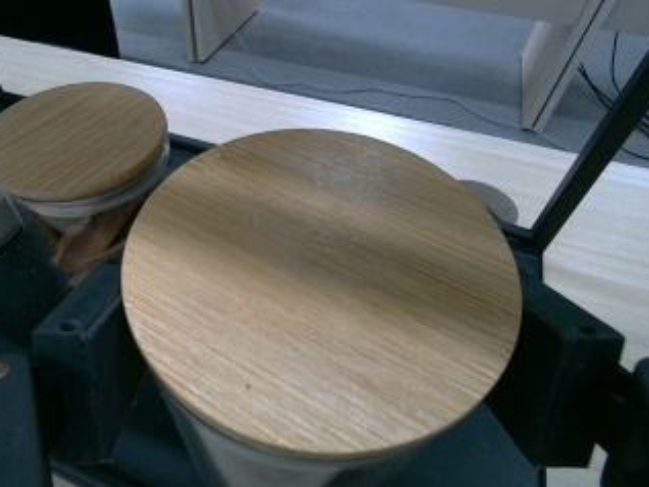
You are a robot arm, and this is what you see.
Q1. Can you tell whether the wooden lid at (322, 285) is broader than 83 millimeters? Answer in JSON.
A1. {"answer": false}

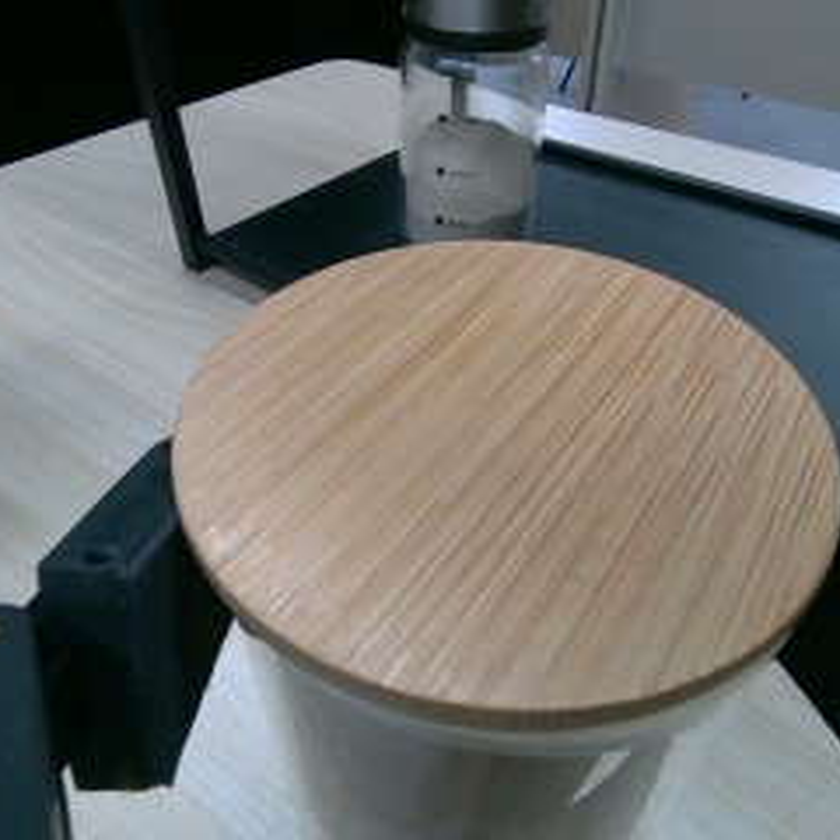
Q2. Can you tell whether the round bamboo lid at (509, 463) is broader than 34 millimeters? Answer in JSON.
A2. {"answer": true}

